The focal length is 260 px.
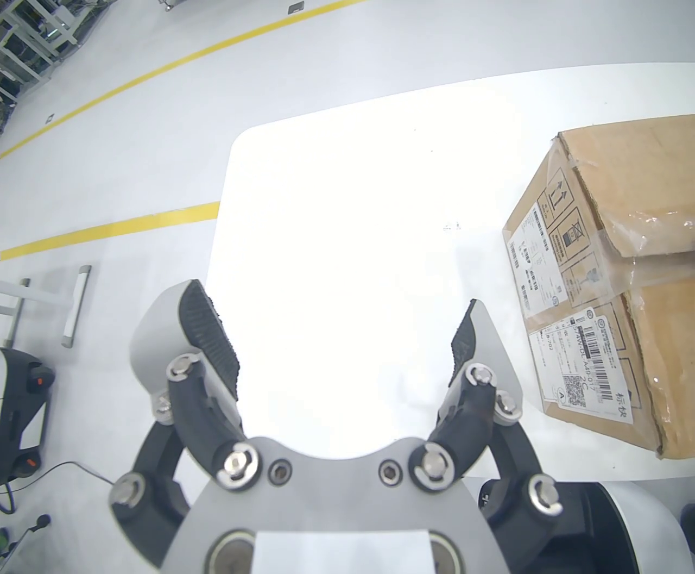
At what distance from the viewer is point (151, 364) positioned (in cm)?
8.2

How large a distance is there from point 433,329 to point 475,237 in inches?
5.60

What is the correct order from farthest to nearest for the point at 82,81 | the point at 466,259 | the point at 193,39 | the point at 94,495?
1. the point at 82,81
2. the point at 193,39
3. the point at 94,495
4. the point at 466,259

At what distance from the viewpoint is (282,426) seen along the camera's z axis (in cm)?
35.5

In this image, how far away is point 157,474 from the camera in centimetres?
7.1

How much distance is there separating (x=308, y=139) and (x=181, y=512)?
1.774 feet

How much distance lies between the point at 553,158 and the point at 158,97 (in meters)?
2.47

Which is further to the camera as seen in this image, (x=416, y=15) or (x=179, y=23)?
(x=179, y=23)

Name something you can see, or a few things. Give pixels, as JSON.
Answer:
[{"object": "box", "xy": [624, 179]}]

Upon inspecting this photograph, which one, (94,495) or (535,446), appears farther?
(94,495)

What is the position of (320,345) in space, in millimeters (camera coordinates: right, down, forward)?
(-26, 81, 372)

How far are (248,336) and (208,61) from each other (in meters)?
2.24

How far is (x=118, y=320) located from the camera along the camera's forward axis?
1.29 meters

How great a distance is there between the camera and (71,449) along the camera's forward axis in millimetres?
1151

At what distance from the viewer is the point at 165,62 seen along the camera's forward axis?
1849 millimetres

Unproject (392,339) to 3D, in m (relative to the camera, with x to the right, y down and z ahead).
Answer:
(0.073, 0.068, 0.348)

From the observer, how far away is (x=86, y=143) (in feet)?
6.03

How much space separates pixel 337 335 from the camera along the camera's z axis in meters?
0.37
